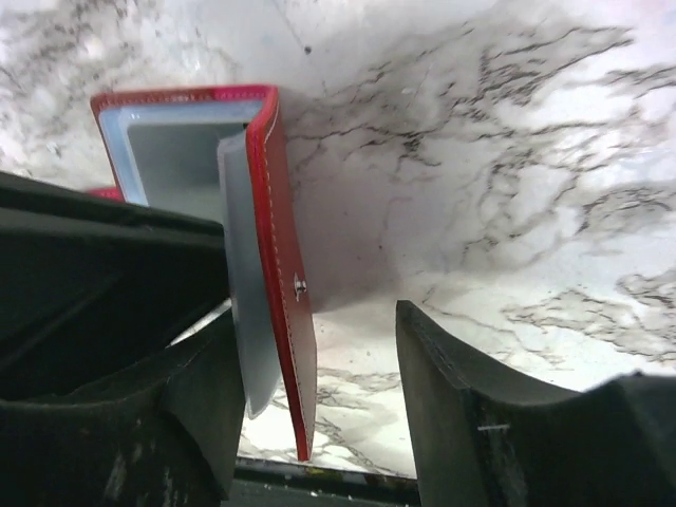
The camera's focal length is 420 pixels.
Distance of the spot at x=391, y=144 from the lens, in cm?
About 14.7 centimetres.
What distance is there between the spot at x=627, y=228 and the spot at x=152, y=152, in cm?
That's roughly 17.9 centimetres.
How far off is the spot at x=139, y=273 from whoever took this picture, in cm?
About 10.0 centimetres.
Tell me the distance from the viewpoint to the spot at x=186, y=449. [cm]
That's 8.3 centimetres.
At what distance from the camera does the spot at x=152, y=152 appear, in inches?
Close to 6.6 inches.
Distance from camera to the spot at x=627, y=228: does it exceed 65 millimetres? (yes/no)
yes
